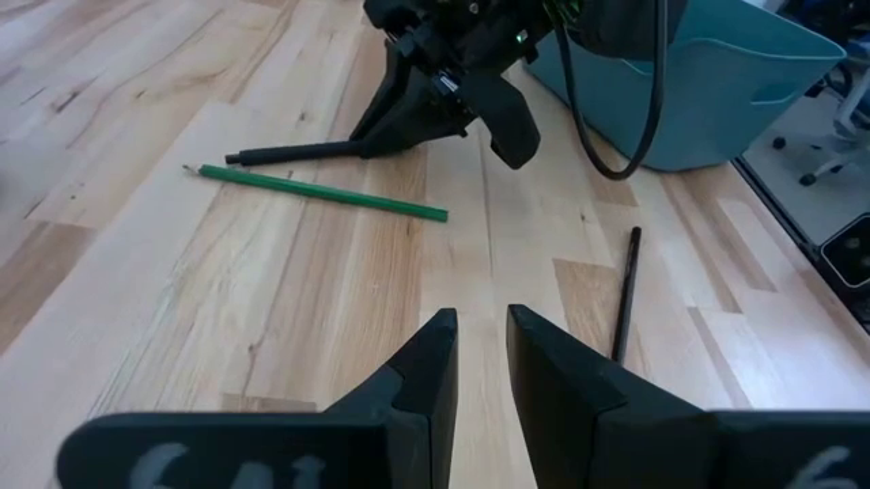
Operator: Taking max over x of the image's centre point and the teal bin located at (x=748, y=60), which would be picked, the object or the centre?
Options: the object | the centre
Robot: the object
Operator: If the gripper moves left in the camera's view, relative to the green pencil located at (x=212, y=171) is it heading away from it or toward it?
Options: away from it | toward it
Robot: toward it
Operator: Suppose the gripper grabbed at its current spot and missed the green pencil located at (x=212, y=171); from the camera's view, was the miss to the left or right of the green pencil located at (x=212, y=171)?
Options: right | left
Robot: right
